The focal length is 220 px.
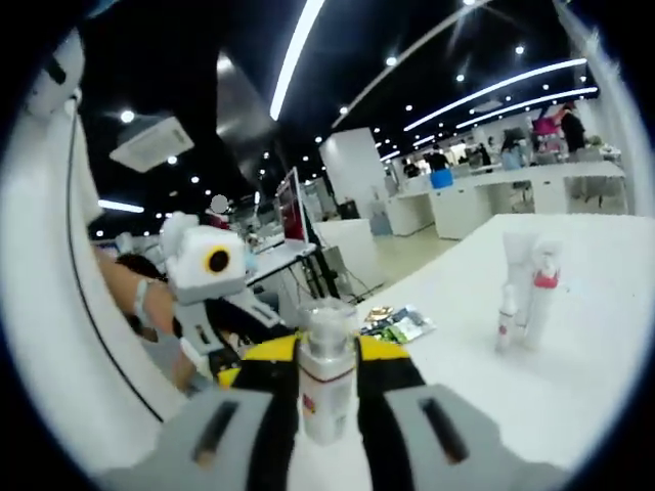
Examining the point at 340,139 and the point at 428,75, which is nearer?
the point at 428,75

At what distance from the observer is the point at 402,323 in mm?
423

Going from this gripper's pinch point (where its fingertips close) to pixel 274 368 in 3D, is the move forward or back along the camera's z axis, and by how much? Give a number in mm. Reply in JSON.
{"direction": "back", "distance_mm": 49}

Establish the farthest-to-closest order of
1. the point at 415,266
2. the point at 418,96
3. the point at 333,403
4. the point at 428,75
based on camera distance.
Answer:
the point at 418,96, the point at 428,75, the point at 415,266, the point at 333,403

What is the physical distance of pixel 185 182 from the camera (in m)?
3.917

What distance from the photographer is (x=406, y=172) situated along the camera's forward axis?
5.020 m

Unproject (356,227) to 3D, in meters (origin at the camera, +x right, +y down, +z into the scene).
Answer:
(0.275, -0.152, 2.093)

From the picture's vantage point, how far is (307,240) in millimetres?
633

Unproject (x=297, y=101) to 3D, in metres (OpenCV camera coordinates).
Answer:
(-0.521, -2.352, 2.988)

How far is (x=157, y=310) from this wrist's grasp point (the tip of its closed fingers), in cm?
20.5

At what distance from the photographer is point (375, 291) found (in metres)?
2.225

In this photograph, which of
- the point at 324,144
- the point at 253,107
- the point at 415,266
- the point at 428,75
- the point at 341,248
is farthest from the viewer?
the point at 324,144

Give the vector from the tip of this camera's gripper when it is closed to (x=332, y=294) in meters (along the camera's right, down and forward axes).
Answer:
(0.003, 0.161, 0.765)

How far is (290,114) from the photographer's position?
3.300 metres

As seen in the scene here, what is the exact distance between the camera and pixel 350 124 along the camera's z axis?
4469mm

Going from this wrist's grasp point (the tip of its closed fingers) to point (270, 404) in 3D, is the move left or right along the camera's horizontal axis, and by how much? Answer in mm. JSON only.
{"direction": "left", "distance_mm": 31}

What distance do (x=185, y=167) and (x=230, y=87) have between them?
3965 mm

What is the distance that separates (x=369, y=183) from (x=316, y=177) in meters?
1.564

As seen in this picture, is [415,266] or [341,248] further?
[415,266]

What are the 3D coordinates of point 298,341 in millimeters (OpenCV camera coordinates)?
(-16, 52, 105)

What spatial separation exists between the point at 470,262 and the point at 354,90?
3.706m

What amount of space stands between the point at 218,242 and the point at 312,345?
122 millimetres

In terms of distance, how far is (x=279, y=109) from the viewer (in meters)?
2.567

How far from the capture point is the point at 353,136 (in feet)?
14.806

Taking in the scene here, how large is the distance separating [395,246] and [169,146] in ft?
12.114

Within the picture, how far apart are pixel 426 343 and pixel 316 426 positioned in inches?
12.55

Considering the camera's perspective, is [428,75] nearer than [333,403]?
No
